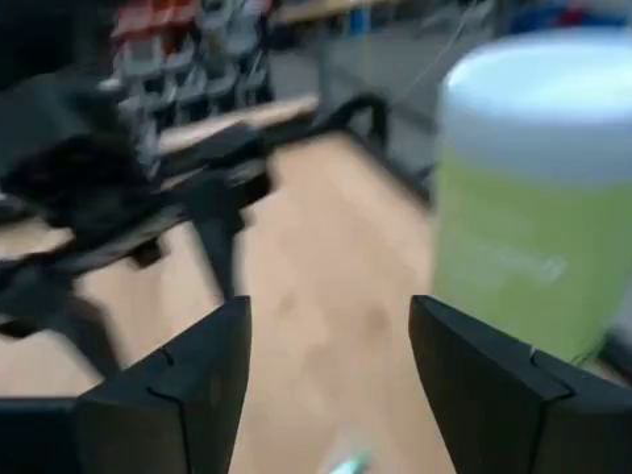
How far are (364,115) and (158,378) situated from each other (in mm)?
650

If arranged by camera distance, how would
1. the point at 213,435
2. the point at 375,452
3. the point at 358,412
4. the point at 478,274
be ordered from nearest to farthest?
the point at 213,435
the point at 478,274
the point at 375,452
the point at 358,412

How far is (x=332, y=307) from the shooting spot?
38.6cm

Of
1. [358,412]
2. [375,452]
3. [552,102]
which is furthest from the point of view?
[358,412]

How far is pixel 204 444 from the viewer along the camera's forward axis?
6.6 centimetres

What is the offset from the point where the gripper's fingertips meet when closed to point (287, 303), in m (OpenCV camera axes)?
(-0.031, 0.043, 0.288)

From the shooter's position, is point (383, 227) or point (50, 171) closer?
point (50, 171)

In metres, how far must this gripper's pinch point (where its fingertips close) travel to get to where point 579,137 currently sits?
0.124

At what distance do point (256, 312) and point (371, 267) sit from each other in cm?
12.1

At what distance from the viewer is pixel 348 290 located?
15.77 inches

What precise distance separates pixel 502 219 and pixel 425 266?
8.67 inches

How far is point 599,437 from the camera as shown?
0.168ft

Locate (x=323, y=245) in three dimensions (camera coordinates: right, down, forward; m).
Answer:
(0.007, 0.009, 0.459)

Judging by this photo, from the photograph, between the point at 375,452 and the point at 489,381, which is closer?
the point at 489,381

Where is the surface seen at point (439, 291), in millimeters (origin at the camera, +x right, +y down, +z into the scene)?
(74, 33, 261)

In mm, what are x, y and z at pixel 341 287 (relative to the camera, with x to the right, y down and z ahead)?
(23, 48, 405)

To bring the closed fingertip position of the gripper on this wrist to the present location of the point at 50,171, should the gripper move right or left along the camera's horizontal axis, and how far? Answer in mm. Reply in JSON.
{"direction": "left", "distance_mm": 123}

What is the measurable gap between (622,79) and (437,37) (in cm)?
435.4

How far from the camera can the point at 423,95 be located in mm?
2995

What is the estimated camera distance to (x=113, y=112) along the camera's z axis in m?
0.191

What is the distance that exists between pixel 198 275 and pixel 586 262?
1.151ft

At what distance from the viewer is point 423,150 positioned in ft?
7.789

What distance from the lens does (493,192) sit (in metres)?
0.193

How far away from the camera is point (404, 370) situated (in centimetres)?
32.6

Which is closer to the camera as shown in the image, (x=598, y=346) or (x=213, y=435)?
(x=213, y=435)

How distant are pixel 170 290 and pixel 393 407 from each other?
0.250 m

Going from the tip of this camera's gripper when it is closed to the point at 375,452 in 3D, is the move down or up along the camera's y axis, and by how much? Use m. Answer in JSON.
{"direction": "down", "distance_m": 0.122}
